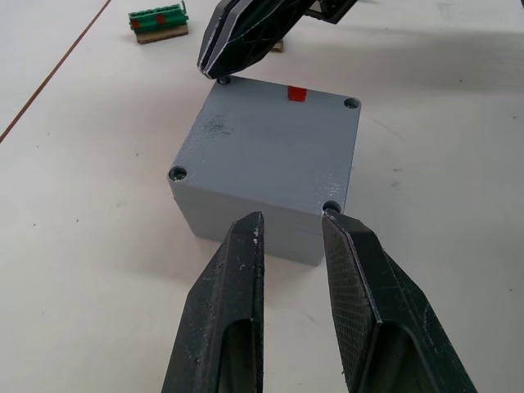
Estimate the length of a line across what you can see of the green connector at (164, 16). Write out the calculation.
True size ≈ 4.7 cm
Opposite edges: (130, 25), (186, 12)
Size in pixels = √((186 − 130)² + (25 − 12)²) = 57 px
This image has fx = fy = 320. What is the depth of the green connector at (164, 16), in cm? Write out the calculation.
Distance from the camera = focal length × true size / size in pixels = 320 × 4.7 / 57 = 26.4 cm
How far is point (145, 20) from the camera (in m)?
0.26
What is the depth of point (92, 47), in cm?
27.2
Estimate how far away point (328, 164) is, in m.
0.14
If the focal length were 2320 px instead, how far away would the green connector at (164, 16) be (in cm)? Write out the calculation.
Distance from the camera = focal length × true size / size in pixels = 2320 × 4.7 / 57 = 191.3 cm
